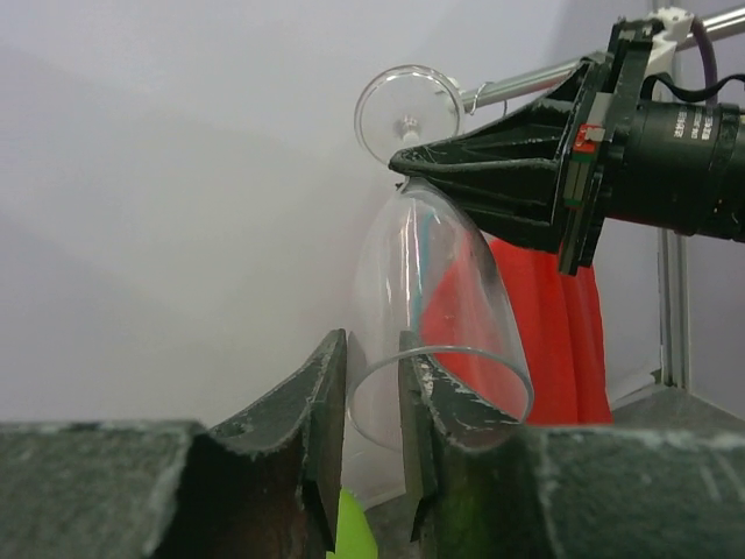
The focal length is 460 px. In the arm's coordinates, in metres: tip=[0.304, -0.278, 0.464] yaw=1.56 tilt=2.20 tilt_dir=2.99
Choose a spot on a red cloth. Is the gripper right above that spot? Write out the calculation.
Red cloth: at (554, 305)
Spot straight below the gripper: (372, 337)
Gap right in the picture ~ 0.186 m
Gap up in the picture ~ 0.364 m
Picture right, in the arm's axes = (cos(yaw), sin(yaw)) = (cos(1.56), sin(1.56)) = (0.011, 1.000)
Picture up, in the arm's axes = (-sin(yaw), cos(yaw)) = (-1.000, 0.011)
Move = gap right * picture right + gap up * picture up = 0.186 * (0.011, 1.000) + 0.364 * (-1.000, 0.011) = (-0.362, 0.190) m
Goal = tip + move = (0.304, -0.278) + (-0.362, 0.190) = (-0.058, -0.088) m
Length of the move = sqrt((-0.362)**2 + 0.190**2) = 0.409 m
Lined up (within 0.02 m)? 0.409 >= 0.02, so no
